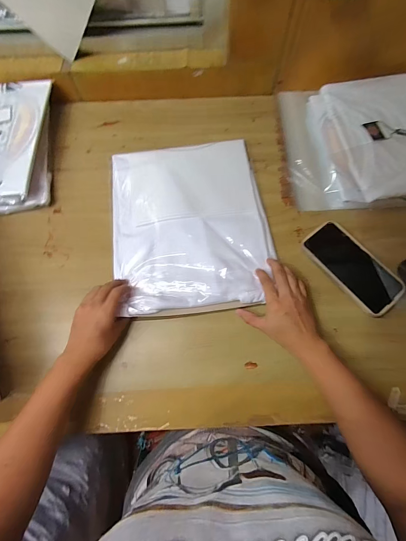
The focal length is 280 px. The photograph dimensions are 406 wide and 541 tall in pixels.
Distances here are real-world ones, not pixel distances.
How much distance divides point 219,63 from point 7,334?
0.598m

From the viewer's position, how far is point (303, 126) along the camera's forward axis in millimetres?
546

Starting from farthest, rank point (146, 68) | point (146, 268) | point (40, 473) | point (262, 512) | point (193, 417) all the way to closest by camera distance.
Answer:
point (146, 68) > point (146, 268) > point (193, 417) > point (40, 473) > point (262, 512)

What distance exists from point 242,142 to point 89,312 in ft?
1.324

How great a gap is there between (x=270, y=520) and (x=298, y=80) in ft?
2.243

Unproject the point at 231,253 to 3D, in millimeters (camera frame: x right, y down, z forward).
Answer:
(45, -28, 453)

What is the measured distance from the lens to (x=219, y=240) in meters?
0.457

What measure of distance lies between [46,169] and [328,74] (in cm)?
59.0

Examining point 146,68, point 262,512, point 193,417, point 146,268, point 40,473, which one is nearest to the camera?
point 262,512

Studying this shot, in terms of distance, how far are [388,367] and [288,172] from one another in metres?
0.357

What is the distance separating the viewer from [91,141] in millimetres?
546

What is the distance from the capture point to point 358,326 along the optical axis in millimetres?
427

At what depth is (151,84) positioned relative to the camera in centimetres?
55.9

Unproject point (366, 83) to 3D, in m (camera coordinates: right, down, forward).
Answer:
(0.304, -0.348, 0.503)

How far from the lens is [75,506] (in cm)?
70.7

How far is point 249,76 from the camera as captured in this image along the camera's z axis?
54.2 cm

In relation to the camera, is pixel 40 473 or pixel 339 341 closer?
pixel 40 473

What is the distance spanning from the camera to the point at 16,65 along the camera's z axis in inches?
21.22

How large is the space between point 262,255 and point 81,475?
0.804 m

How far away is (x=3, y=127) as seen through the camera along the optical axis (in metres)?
0.506

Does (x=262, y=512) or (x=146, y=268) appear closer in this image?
(x=262, y=512)

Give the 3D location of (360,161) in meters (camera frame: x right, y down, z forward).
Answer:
(0.270, -0.188, 0.473)
